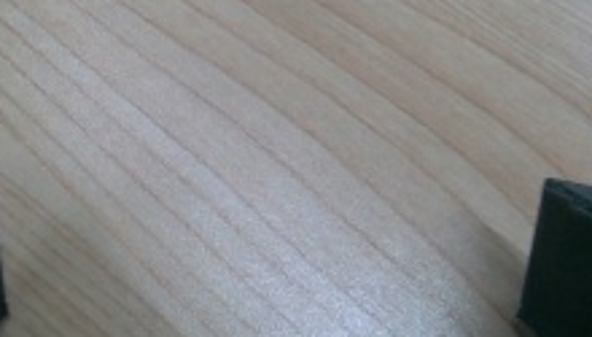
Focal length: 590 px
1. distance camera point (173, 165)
~11.0 cm.
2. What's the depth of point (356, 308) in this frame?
~10.4 cm.
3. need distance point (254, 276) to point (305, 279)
~0.9 cm.
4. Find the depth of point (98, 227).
~10.3 cm.
